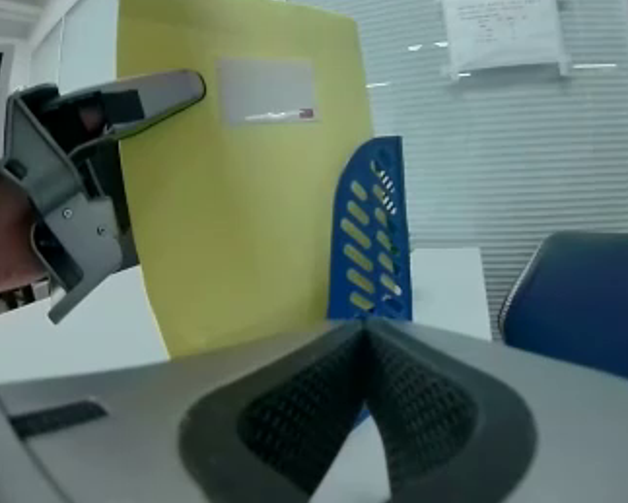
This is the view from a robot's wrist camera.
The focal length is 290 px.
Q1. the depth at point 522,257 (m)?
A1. About 0.725 metres from the camera.

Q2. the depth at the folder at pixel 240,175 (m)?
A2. About 0.227 metres from the camera.

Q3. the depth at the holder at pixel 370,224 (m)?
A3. About 0.293 metres from the camera.

